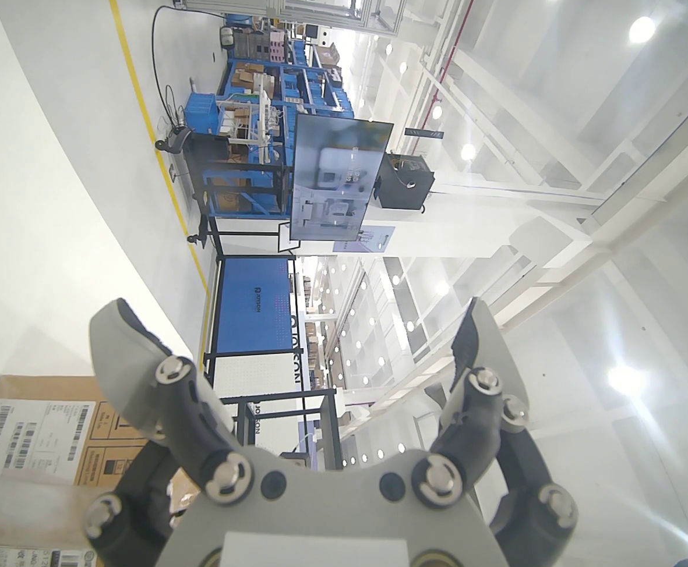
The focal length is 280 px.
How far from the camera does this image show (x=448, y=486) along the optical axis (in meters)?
0.055

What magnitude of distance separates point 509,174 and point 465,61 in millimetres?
2075

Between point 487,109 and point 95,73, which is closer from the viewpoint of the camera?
point 95,73

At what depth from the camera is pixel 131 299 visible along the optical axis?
48.2 centimetres

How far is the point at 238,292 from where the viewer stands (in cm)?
377.0

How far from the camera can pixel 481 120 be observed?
454.1 cm

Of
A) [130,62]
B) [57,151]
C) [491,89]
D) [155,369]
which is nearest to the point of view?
[155,369]

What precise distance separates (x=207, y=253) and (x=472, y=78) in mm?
5021

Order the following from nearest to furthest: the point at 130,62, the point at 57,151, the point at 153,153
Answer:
1. the point at 57,151
2. the point at 130,62
3. the point at 153,153

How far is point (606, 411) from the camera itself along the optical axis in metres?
3.911

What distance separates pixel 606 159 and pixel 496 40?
246.0 cm

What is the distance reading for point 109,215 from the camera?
1.436m

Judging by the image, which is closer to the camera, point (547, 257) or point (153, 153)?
point (153, 153)

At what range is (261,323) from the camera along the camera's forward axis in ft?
11.652

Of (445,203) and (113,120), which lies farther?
(445,203)

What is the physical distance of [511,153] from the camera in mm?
4282

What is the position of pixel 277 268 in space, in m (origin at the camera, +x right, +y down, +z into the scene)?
(-0.990, -0.229, 4.142)

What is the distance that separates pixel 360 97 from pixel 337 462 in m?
6.898

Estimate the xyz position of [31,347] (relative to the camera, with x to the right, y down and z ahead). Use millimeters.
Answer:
(-335, 68, 264)

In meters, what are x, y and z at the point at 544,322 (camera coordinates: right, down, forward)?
(3.511, 0.686, 4.866)

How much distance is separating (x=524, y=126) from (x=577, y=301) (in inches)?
111.55

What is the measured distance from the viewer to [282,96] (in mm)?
4080

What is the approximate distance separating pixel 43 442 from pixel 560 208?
540.5 cm
